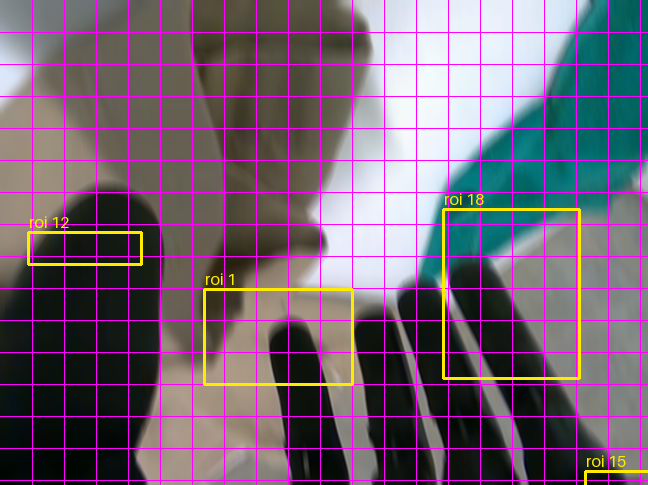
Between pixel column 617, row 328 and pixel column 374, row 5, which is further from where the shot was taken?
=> pixel column 617, row 328
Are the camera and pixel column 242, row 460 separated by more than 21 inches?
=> yes
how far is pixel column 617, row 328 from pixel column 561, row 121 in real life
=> around 16 inches
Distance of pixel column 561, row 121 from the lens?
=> around 13 inches
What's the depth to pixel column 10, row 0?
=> around 5 inches
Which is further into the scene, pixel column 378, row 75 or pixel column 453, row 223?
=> pixel column 453, row 223
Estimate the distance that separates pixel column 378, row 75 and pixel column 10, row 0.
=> around 6 inches
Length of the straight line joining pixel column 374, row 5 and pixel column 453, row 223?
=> around 9 inches
